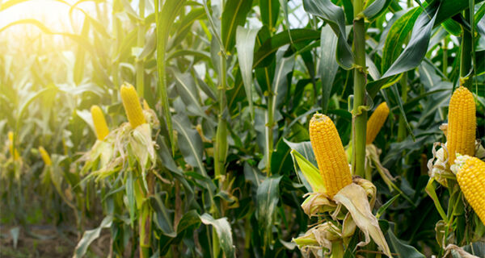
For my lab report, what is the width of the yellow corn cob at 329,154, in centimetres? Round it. about 5 cm
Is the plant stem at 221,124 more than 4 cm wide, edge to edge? no
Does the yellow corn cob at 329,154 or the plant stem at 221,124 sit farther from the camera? the plant stem
